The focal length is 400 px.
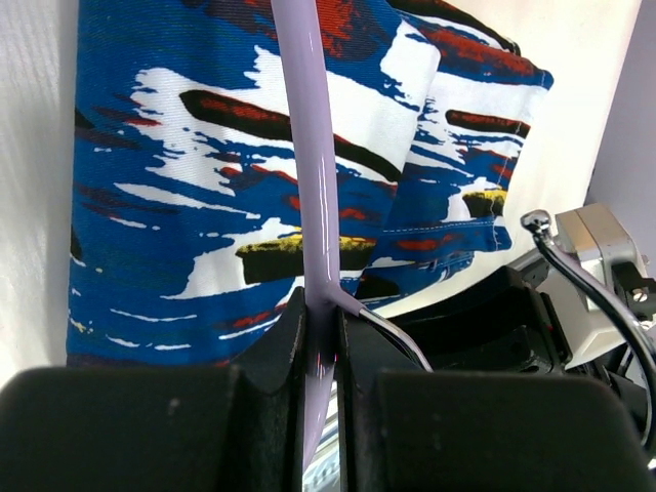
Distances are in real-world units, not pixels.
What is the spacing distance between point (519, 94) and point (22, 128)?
304 mm

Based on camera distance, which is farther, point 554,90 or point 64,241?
point 554,90

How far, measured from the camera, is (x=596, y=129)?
1.712 ft

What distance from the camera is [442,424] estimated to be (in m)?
0.033

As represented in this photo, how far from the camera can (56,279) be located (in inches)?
6.79

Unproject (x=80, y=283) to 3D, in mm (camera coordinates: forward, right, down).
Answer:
(165, -103, 15)

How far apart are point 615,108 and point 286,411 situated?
0.767m

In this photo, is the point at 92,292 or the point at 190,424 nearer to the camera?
the point at 190,424

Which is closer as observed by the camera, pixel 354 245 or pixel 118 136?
pixel 118 136

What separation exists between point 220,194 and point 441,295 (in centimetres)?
29.1

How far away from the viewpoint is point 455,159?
28.8 centimetres

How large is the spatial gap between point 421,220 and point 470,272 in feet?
0.557

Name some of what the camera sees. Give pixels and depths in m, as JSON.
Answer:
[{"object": "trousers", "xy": [174, 205], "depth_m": 0.162}]

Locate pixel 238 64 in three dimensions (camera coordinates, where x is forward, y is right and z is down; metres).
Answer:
(0.153, -0.035, -0.071)

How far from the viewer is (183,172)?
15.9 centimetres

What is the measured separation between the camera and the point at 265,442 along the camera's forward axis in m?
0.056

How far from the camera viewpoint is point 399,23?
0.197 meters

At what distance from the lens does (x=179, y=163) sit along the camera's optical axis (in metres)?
0.157
